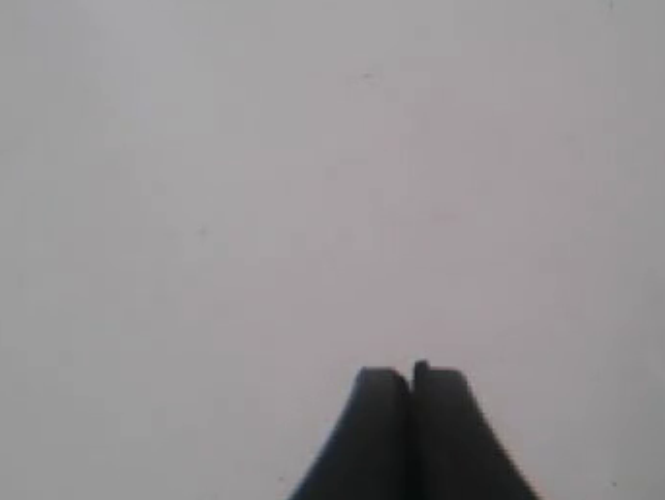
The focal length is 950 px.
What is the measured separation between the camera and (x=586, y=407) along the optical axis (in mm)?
229

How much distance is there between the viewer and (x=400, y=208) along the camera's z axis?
0.278 m

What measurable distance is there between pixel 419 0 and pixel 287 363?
15.0 cm

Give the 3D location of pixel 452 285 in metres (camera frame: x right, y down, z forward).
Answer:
(0.033, 0.010, 0.258)

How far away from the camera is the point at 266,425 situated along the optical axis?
244 millimetres

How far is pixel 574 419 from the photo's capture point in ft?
0.749

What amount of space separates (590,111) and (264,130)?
0.104 metres

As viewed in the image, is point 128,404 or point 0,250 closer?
point 128,404

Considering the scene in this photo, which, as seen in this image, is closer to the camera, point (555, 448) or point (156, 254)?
point (555, 448)

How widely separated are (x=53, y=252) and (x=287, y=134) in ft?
0.261

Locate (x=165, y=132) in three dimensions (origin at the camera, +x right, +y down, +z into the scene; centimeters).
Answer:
(-5.5, -3.9, 31.8)

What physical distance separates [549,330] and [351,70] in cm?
12.1

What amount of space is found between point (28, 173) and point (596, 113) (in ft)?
0.600

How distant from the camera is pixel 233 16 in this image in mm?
350

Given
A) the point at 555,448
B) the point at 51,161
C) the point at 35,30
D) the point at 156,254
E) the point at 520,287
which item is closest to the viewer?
the point at 555,448

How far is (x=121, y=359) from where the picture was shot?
0.265 metres

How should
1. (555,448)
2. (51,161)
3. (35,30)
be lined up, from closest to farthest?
(555,448) < (51,161) < (35,30)

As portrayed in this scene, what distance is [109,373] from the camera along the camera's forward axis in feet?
0.864

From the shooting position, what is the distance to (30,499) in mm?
246

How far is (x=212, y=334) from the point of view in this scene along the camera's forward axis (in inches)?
10.40

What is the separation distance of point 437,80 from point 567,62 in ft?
0.139

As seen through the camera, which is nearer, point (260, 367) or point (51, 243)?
point (260, 367)

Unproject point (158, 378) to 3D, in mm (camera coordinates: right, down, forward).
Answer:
(-46, 34, 259)
